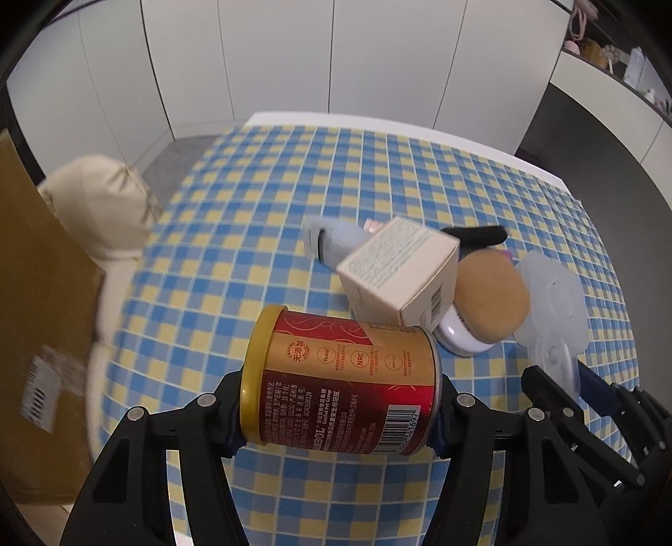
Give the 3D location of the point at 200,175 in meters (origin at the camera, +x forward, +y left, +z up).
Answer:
(0.234, 0.145, 0.118)

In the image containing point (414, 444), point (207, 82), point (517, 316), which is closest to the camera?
point (414, 444)

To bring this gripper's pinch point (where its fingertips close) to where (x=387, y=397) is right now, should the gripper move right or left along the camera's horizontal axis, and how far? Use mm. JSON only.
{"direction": "right", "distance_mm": 17}

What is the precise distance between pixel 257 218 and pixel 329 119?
20.0cm

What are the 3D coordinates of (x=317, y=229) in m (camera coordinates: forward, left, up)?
(0.158, 0.011, 0.035)

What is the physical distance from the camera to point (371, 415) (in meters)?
0.075

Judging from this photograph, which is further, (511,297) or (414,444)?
(511,297)

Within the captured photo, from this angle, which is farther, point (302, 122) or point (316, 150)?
point (302, 122)

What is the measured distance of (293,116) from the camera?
303mm

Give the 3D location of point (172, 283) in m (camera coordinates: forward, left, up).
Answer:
(0.172, 0.125, 0.001)

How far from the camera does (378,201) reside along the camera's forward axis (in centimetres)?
22.1

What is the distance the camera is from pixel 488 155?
0.293m

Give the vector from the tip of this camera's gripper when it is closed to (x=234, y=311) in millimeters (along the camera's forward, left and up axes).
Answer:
(34, 68, 17)

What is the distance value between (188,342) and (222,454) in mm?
110

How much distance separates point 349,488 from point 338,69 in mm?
1176

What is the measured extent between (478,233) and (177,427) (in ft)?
0.659

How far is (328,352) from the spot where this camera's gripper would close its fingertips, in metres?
0.051

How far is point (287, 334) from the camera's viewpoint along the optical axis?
84 millimetres

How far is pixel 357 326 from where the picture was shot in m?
0.093

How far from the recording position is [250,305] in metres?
0.168

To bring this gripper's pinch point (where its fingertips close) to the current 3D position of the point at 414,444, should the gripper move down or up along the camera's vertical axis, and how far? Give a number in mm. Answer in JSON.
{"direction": "down", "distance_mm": 22}

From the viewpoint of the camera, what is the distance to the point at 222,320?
161 millimetres

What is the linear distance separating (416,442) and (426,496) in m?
0.085

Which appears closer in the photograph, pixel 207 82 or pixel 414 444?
pixel 414 444

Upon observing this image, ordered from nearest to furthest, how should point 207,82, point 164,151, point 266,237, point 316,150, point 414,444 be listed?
point 414,444 → point 266,237 → point 316,150 → point 207,82 → point 164,151

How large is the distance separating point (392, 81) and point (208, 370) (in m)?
1.120

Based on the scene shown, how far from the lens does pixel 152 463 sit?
0.155ft
